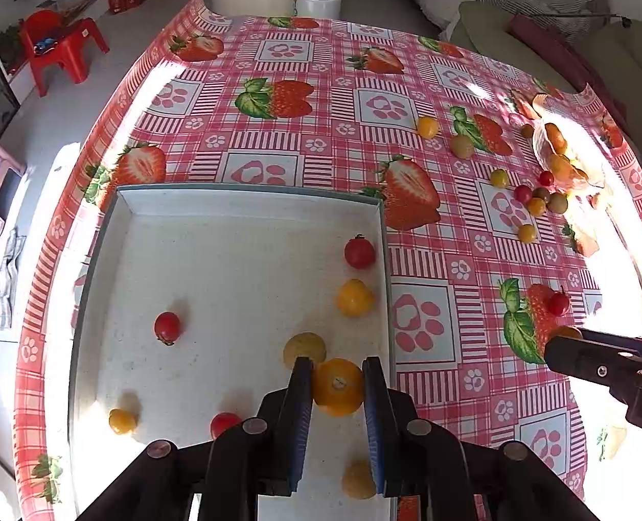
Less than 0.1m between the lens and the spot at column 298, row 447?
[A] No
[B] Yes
[B] Yes
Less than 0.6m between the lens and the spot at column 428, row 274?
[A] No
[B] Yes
[B] Yes
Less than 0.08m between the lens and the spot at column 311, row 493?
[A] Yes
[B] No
[B] No
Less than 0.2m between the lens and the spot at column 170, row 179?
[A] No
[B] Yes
[A] No
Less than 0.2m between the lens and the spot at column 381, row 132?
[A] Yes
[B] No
[B] No
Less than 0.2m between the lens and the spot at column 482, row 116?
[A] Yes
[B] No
[B] No
